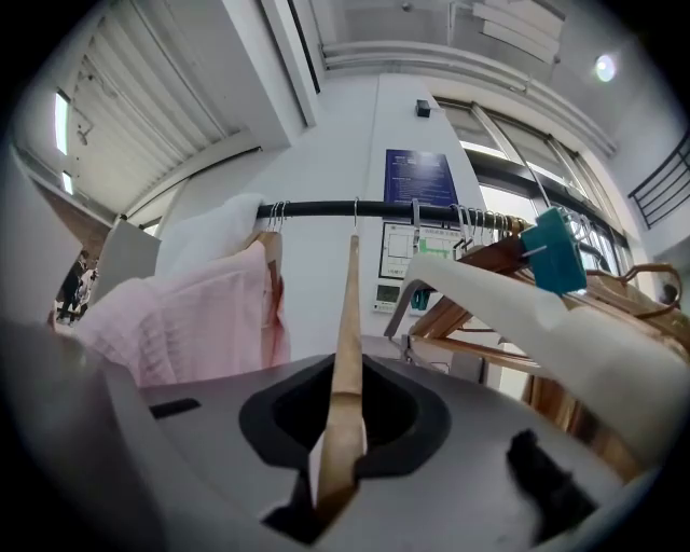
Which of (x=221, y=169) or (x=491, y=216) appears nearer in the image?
(x=491, y=216)

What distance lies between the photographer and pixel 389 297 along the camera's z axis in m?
0.47

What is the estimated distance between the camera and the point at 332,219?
0.62 m

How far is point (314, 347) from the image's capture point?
0.48 m

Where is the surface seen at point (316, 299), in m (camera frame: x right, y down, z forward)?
(-0.100, 0.082, 0.530)

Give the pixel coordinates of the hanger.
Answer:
(348,355)

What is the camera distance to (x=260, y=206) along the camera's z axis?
0.900ft

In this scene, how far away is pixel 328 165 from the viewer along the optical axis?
772 mm

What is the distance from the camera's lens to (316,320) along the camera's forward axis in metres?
0.51

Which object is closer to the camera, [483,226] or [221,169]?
[483,226]

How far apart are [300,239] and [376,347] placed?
473 millimetres

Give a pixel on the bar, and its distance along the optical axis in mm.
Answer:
(314,210), 256 mm

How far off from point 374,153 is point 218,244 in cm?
85.8

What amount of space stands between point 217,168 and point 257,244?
162.5 cm

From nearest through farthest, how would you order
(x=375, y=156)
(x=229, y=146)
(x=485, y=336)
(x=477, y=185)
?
1. (x=485, y=336)
2. (x=477, y=185)
3. (x=375, y=156)
4. (x=229, y=146)

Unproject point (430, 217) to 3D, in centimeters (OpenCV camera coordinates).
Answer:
(12.3, -8.4, 21.6)

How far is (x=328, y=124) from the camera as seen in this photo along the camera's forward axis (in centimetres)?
97.0

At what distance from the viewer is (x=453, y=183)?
1.918 ft

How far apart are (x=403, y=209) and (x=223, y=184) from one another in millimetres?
1326
